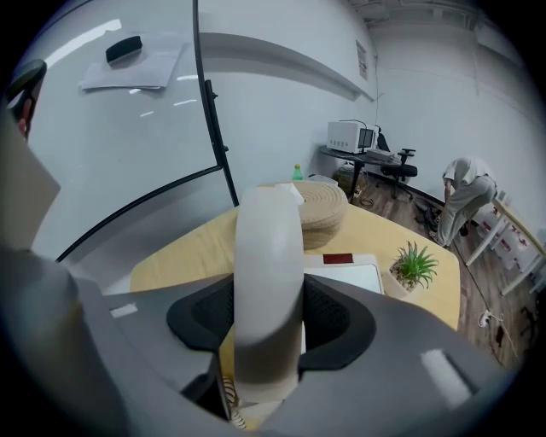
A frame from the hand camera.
the woven mat at pixel (322, 210) range from camera: 21.4 cm
the spot at pixel (246, 277) camera depth: 7.7 cm
distance the spot at pixel (204, 184) to the woven mat at pixel (322, 210): 75.9 cm
camera-to-handset at pixel (266, 281) distance: 7.5 cm
the spot at pixel (246, 167) distance from viewpoint: 87.5 cm
